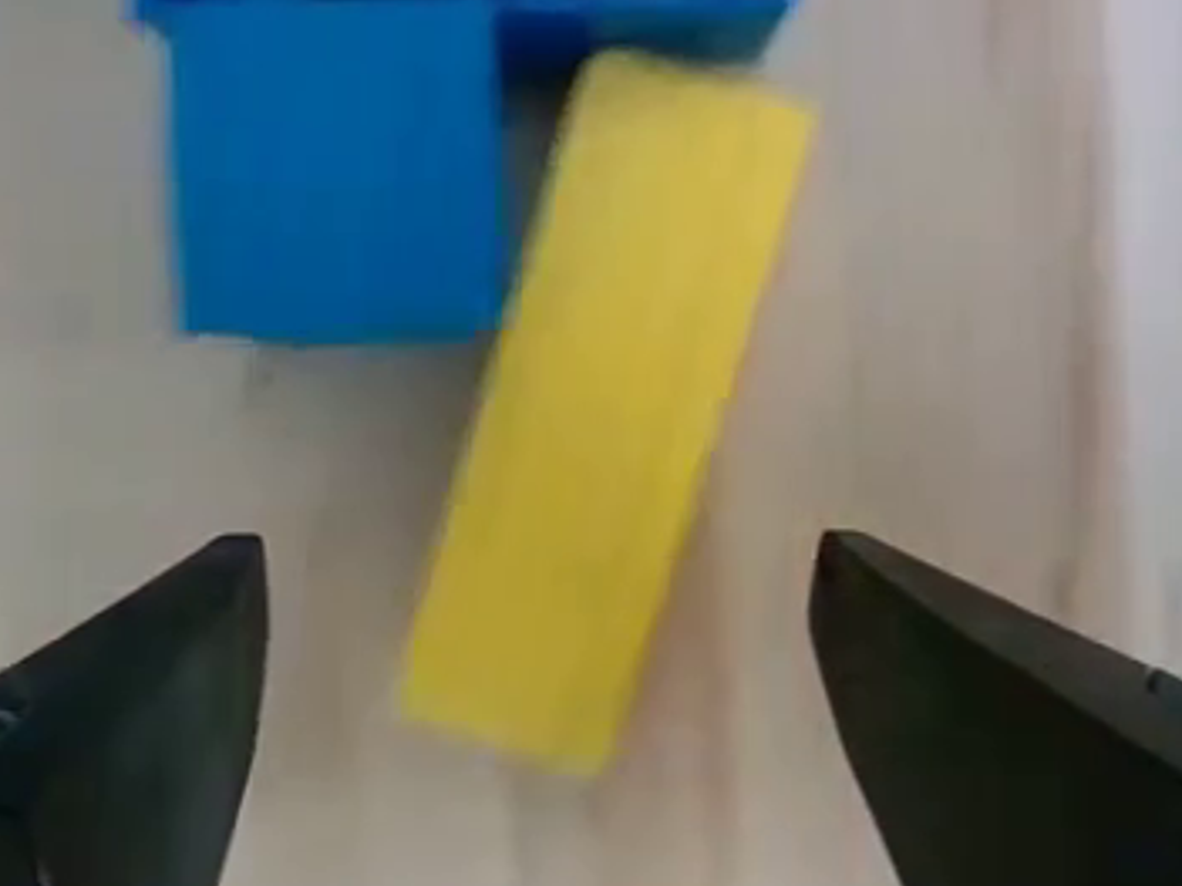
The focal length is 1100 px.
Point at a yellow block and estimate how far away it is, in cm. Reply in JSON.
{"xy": [681, 143], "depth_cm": 10.9}
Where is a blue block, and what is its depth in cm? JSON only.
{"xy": [338, 180], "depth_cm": 9.8}
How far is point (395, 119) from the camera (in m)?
0.10
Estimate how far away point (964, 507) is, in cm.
12.3
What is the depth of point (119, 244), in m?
0.13
